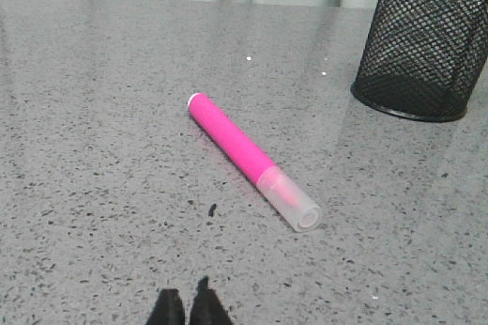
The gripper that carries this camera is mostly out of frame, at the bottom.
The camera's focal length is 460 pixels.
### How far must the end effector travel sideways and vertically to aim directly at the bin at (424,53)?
right 15.8 cm; up 4.9 cm

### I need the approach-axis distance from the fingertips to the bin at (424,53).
21.8 cm

